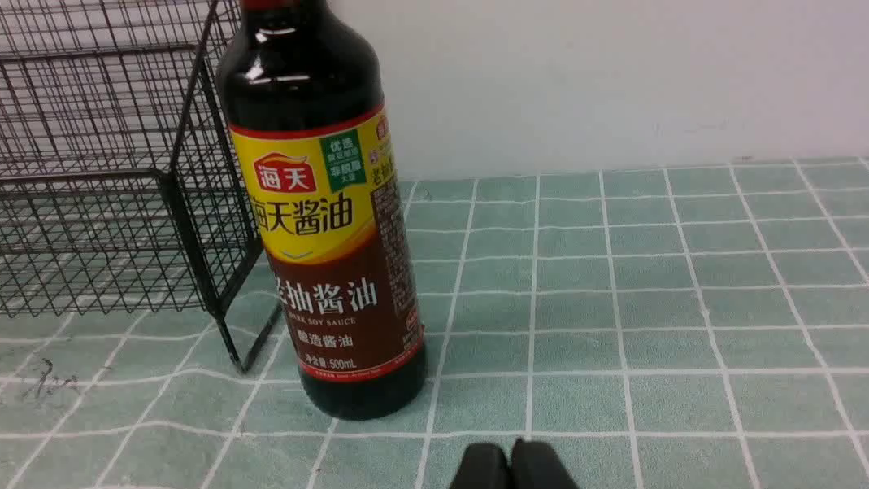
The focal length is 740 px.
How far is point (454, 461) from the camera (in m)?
0.328
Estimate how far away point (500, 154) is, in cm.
57.2
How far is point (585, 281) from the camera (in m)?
0.444
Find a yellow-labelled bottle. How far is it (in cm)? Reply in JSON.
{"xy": [326, 211], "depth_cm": 27.0}
